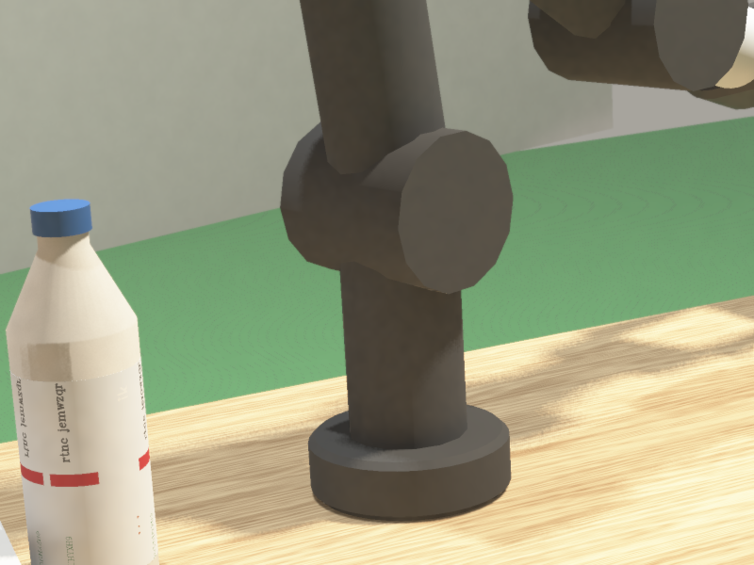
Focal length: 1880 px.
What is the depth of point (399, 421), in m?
1.06
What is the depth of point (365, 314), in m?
1.05
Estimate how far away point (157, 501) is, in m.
1.11
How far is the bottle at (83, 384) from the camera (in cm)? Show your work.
Real size: about 6.5 cm
Endpoints: (12, 391), (142, 379)
Size in pixels = sqrt((142 - 12)^2 + (391 - 379)^2) = 131 px
Depth = focal length * real size / size in pixels = 1880 * 6.5 / 131 = 93.3 cm
